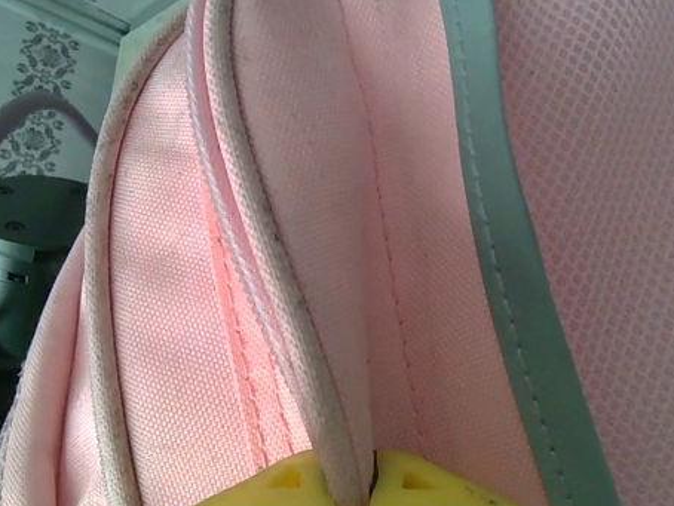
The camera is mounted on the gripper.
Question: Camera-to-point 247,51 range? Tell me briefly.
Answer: Somewhere near 9.3 cm.

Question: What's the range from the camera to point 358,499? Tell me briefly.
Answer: 7.4 cm.

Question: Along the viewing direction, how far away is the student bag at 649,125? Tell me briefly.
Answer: Looks like 11.1 cm.

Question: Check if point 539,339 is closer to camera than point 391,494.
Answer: No.

